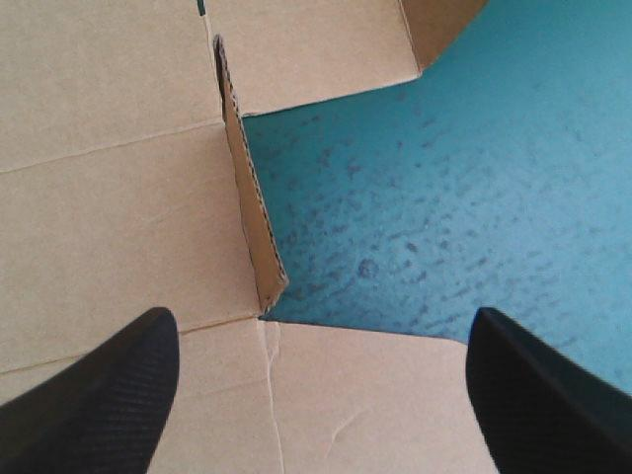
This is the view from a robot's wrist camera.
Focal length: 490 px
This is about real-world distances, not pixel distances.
Q: distance from point 578,53 to point 320,460? No need to be exact.
A: 239 mm or so.
Q: Give me the range from the camera to point 554,454. No need to be exact.
A: 82 mm from the camera.
Q: Tell me the distance from the viewpoint to point 320,460. No need to be exact.
A: It's 221 mm away.
Q: How far from the camera would you say point 413,322 is? No need to be exact.
A: Approximately 233 mm.
Q: Distance of point 578,53 from the lens? No need to be exact.
A: About 257 mm from the camera.
Q: Are the camera and point 414,290 less than 500 mm apart?
A: yes
Q: Camera distance of point 551,21? No need to be exact.
A: Approximately 261 mm.
